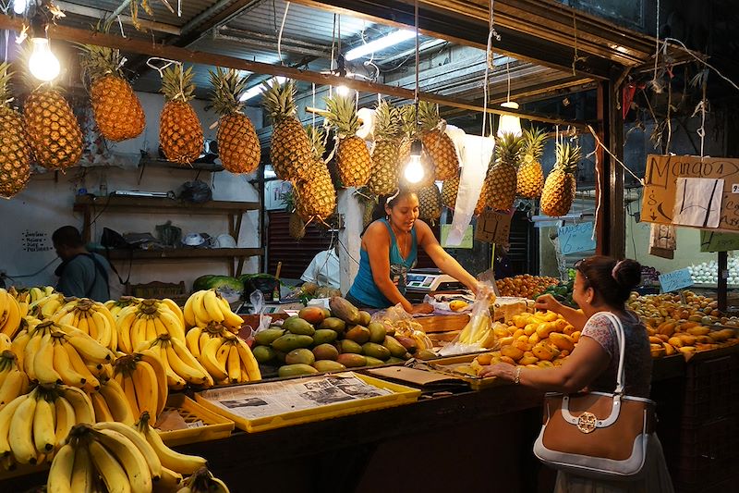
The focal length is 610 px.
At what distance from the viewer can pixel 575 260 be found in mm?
10672

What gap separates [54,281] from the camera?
8.07 metres

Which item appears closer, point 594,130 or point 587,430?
point 587,430

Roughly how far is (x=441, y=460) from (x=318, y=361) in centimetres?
89

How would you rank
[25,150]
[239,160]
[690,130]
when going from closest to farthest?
1. [25,150]
2. [239,160]
3. [690,130]

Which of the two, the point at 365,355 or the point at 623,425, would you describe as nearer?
the point at 623,425

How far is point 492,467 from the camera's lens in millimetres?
3758

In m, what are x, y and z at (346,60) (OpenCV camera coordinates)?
(-0.25, -2.02, 6.61)

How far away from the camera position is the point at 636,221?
10.8 meters

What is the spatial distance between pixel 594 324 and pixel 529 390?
63 centimetres

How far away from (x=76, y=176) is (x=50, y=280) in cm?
143

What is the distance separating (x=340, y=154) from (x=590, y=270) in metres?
2.19

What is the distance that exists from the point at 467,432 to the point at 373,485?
741 mm

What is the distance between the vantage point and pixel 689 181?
4.81 meters

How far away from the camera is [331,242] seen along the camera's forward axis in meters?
9.89

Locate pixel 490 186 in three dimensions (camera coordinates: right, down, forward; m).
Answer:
(1.16, -0.58, 5.86)

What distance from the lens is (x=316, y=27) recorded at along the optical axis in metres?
6.20

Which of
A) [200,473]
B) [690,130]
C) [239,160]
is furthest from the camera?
[690,130]

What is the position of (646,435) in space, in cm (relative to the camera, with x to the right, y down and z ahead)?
(130, 88, 285)

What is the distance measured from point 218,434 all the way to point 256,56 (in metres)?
5.88

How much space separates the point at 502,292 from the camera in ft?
24.5

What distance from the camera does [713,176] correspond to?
4.73 metres

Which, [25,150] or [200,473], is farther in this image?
[25,150]
